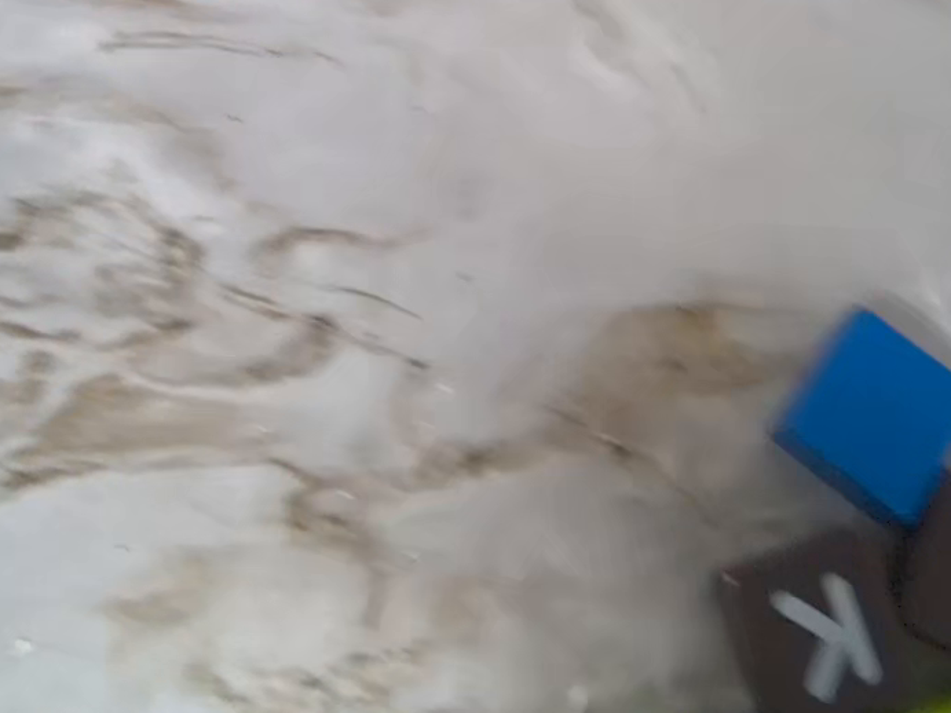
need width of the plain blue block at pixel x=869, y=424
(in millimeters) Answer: 31
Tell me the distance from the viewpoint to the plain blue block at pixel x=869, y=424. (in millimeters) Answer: 186
